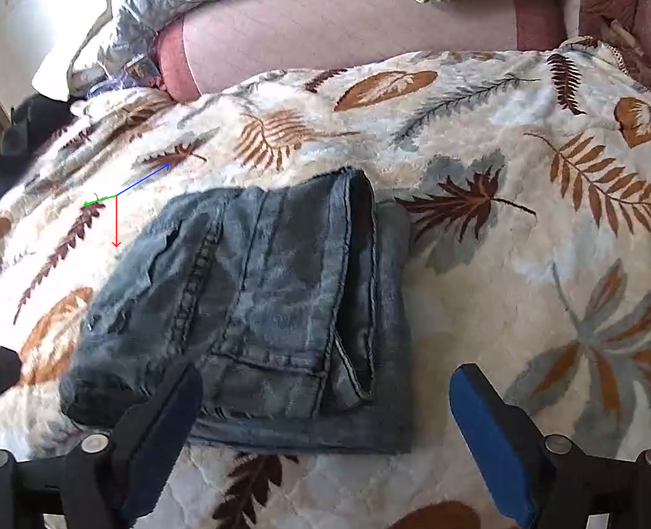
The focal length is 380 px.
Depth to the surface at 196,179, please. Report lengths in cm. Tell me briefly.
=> 42.9 centimetres or so.
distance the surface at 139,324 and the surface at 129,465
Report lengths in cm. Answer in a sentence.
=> It comes to 17.8 centimetres.
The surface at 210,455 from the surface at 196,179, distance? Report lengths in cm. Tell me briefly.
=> Somewhere around 32.5 centimetres.
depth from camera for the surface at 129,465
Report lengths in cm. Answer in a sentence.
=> It's 6.2 centimetres away.
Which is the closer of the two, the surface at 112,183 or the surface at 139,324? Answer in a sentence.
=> That's the surface at 139,324.
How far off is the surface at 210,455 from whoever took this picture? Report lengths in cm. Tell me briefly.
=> Close to 20.8 centimetres.
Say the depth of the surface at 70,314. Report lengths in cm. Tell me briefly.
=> Close to 32.3 centimetres.
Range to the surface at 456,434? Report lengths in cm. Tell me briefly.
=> Maybe 18.5 centimetres.
